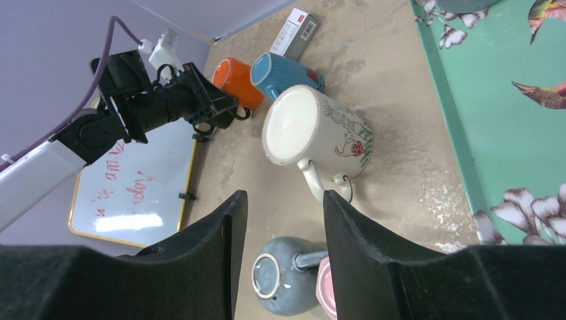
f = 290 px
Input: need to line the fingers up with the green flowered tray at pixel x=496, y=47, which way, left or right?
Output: right
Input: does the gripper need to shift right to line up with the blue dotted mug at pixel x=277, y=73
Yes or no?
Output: no
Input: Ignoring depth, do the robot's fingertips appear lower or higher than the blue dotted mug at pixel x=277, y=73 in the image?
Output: lower
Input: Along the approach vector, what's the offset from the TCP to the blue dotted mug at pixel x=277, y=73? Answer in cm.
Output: 28.9 centimetres
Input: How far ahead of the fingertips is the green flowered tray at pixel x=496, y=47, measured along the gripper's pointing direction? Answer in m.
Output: 0.198 metres
